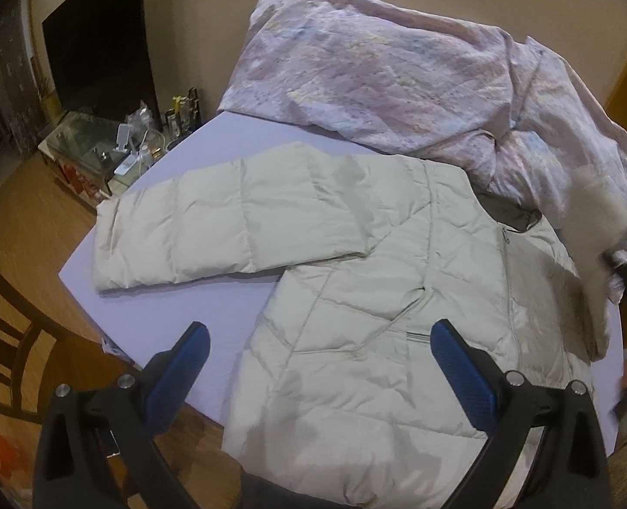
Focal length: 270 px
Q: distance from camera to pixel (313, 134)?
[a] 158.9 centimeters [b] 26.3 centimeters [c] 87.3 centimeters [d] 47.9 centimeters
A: [d] 47.9 centimeters
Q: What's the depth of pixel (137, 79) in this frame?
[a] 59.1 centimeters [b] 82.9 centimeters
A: [a] 59.1 centimeters
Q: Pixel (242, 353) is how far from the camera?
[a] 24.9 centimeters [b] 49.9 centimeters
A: [a] 24.9 centimeters
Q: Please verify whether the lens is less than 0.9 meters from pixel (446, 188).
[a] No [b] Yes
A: [b] Yes
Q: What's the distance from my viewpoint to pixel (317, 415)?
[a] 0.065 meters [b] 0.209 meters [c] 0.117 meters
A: [b] 0.209 meters
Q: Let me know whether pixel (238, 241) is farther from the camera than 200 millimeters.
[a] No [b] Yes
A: [b] Yes
